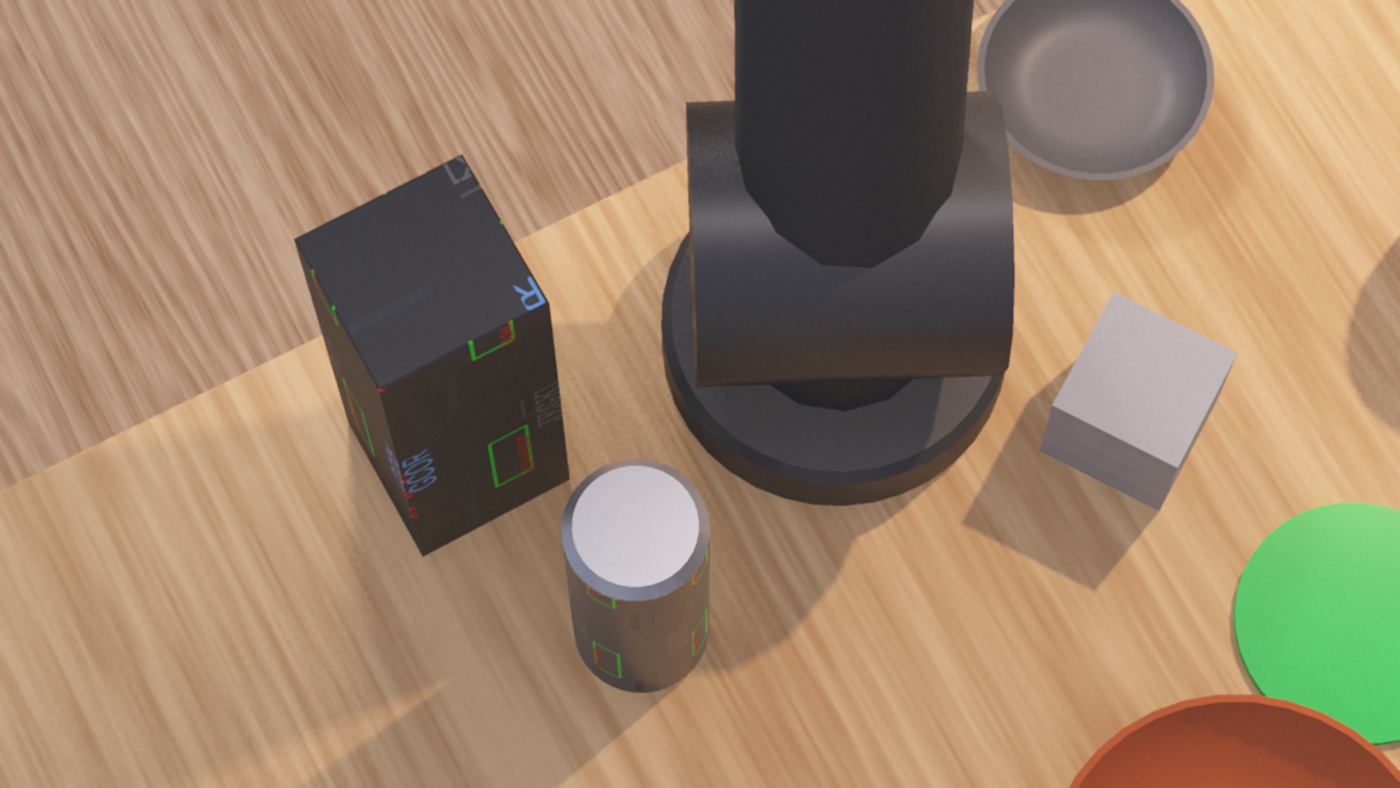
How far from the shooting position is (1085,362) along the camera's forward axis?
4.243ft

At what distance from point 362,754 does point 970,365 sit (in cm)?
28.3

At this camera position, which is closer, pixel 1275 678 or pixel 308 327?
pixel 1275 678

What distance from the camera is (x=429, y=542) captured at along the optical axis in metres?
1.31

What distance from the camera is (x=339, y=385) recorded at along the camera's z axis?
1.29 metres

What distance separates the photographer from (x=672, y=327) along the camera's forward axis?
4.324 feet

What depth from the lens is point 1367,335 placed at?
135.4 cm

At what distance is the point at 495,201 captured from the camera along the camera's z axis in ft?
6.96

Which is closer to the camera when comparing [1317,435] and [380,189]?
[1317,435]

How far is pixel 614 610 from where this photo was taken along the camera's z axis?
3.923 feet

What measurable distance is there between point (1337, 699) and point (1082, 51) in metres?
0.29

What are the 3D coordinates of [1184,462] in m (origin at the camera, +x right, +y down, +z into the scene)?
(0.193, 0.027, 1.329)

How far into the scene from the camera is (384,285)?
1.16 metres

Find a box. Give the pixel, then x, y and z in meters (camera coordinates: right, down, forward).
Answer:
[440,352], at (-0.089, -0.014, 1.146)

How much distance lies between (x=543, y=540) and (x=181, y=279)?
0.83m

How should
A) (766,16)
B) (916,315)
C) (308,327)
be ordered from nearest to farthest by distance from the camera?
1. (766,16)
2. (916,315)
3. (308,327)

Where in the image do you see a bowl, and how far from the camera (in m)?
(1097, 82), 1.389 m

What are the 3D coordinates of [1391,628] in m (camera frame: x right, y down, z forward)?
(0.271, 0.092, 1.308)

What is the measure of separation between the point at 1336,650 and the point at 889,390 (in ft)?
0.66
